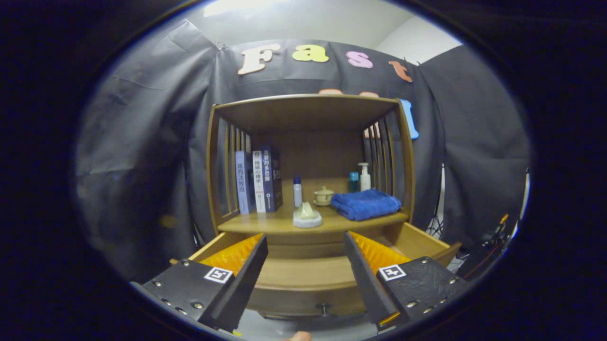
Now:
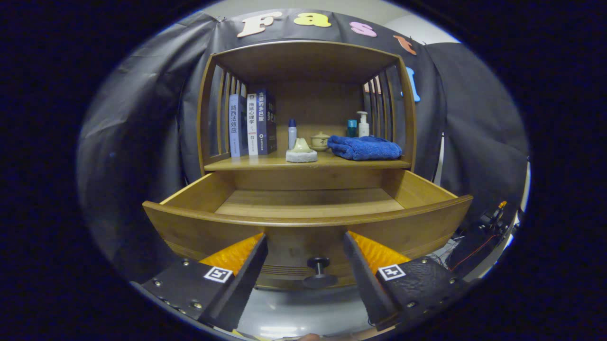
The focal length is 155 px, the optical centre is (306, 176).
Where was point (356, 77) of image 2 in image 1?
[357, 125]
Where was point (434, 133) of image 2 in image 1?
[433, 169]
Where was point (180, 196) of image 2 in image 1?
[200, 258]
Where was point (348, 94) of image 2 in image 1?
[349, 142]
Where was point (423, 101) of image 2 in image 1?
[421, 137]
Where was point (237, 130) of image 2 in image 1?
[245, 188]
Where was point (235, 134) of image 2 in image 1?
[243, 193]
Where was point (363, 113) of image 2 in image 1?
[364, 165]
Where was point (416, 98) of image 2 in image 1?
[415, 136]
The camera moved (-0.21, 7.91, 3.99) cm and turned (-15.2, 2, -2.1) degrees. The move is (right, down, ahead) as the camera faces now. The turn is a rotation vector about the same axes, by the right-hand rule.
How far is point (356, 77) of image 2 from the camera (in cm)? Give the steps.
In image 1: (357, 125)
Lens distortion: too large to triangulate
Depth ≈ 49.4 cm
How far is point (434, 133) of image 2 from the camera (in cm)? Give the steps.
In image 1: (433, 169)
Lens distortion: too large to triangulate
Depth ≈ 72.6 cm
